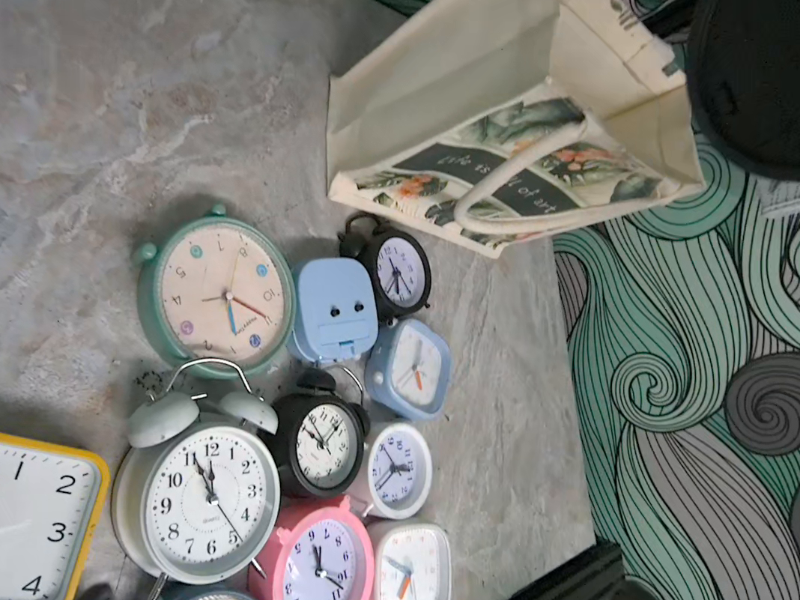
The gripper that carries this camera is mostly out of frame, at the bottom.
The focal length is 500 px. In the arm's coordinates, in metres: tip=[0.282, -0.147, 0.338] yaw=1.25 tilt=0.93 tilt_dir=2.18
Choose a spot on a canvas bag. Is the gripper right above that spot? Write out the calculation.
Canvas bag: at (470, 78)
Spot straight below the gripper: (69, 487)
Gap right in the picture ≈ 0.226 m
Gap up in the picture ≈ 0.293 m
Picture right, in the arm's axes = (cos(yaw), sin(yaw)) = (cos(1.25), sin(1.25)) = (0.315, 0.949)
Picture up, in the arm's axes = (-sin(yaw), cos(yaw)) = (-0.949, 0.315)
Move = gap right * picture right + gap up * picture up = 0.226 * (0.315, 0.949) + 0.293 * (-0.949, 0.315) = (-0.207, 0.307) m
New position = tip + move = (0.282, -0.147) + (-0.207, 0.307) = (0.075, 0.160) m
Length of the move = sqrt((-0.207)^2 + 0.307^2) = 0.370 m
Lined up (within 0.02 m)? 0.370 >= 0.02, so no
